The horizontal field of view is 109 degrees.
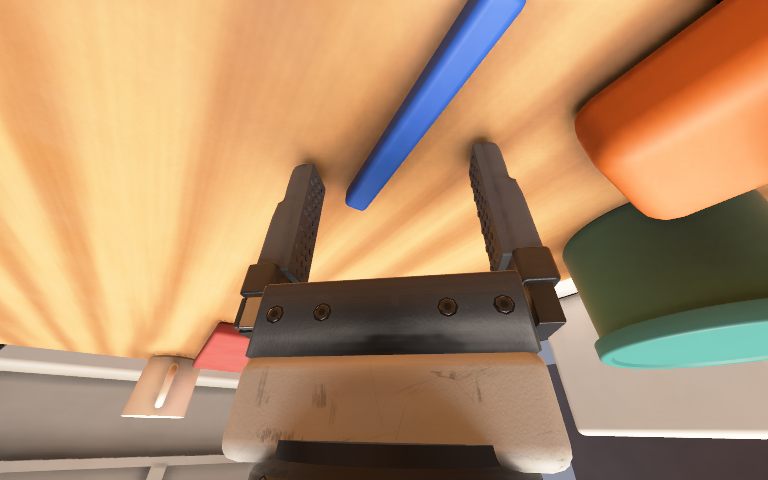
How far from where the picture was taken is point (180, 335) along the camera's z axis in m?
0.379

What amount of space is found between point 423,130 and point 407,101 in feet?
0.038

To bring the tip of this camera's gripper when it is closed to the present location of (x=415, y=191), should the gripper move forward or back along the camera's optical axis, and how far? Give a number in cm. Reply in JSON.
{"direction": "forward", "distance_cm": 1.9}

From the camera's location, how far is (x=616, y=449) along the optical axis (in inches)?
99.93

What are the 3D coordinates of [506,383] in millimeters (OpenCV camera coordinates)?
(24, 29, 54)

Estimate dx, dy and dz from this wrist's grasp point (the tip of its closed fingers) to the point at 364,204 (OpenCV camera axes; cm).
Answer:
(-1.4, 1.5, 1.0)

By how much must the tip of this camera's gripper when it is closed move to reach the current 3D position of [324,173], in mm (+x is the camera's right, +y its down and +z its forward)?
(-33, 0, 10)

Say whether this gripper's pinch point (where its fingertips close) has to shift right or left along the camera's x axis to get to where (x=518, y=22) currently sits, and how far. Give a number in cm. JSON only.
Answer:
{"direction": "right", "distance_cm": 3.8}

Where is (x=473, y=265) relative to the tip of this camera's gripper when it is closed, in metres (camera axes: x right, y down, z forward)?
(0.065, 0.053, 0.083)

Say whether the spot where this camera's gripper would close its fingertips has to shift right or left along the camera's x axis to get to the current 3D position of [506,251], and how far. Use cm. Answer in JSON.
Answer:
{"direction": "right", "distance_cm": 3.3}

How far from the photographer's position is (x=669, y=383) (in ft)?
1.929

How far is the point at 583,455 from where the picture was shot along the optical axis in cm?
271.3

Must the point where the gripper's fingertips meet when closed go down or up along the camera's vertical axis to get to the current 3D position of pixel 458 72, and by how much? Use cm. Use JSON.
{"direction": "up", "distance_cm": 1.9}

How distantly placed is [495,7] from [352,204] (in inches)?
3.53

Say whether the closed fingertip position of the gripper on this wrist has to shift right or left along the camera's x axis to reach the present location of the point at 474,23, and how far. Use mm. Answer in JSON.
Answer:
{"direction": "right", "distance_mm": 21}

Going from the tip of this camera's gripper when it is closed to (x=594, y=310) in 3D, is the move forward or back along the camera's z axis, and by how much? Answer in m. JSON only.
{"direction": "forward", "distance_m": 0.034}

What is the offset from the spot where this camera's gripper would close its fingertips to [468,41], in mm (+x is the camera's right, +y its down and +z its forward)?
(20, -24, -47)

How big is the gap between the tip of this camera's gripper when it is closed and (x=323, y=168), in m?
0.034

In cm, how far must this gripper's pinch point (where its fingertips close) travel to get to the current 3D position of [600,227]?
12.7
